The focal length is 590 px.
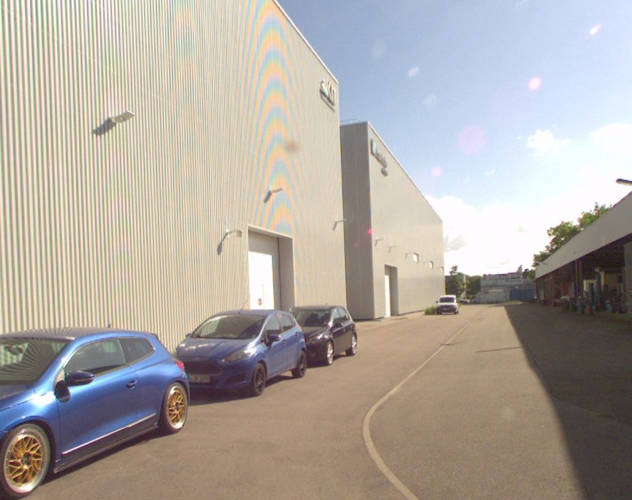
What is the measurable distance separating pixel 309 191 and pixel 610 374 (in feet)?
67.7

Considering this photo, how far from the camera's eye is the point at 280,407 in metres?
8.72

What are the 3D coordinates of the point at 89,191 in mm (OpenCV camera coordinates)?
(-5210, -1297, 13308)

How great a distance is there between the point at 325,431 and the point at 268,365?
3.58 metres

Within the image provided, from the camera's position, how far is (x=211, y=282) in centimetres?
1872

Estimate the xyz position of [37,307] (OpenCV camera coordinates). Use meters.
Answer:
(-5.62, 1.14, 11.39)

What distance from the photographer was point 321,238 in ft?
102

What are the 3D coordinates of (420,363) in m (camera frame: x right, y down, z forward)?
(2.58, 2.86, 14.85)

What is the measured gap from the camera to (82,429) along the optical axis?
17.8 feet

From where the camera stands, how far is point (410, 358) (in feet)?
53.1

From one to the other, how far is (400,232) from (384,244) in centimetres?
838

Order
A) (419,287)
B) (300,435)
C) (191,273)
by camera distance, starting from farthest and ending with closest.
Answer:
(419,287)
(191,273)
(300,435)

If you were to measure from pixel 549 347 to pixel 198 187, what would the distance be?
36.6 ft

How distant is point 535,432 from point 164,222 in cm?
1226

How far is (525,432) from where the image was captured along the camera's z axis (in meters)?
6.37

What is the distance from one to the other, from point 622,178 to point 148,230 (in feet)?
55.3

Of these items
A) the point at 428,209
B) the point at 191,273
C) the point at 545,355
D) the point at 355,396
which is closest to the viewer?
the point at 355,396

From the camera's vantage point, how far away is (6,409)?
4.57 meters

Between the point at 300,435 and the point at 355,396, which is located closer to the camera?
the point at 300,435

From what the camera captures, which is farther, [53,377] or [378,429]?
[378,429]

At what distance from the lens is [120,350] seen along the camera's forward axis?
6448mm

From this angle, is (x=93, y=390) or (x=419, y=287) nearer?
(x=93, y=390)

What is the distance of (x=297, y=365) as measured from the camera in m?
12.2
